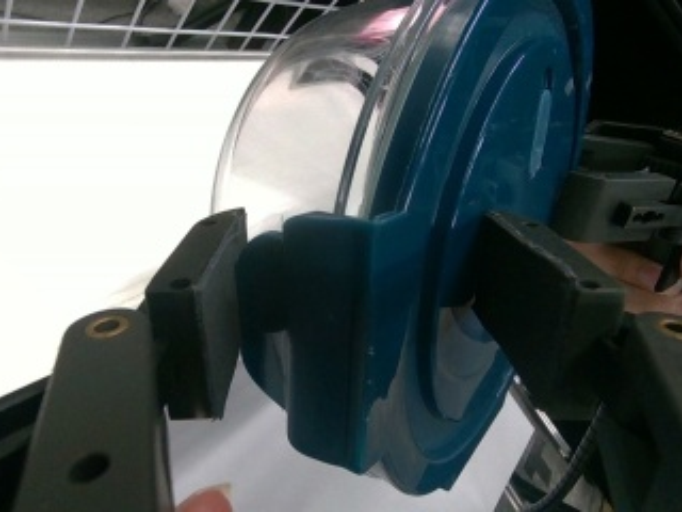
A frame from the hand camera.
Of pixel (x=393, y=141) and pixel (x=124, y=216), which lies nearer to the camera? pixel (x=393, y=141)
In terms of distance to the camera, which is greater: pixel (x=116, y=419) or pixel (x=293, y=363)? pixel (x=293, y=363)
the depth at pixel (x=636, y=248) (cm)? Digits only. 23
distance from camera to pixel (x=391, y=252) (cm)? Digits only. 9
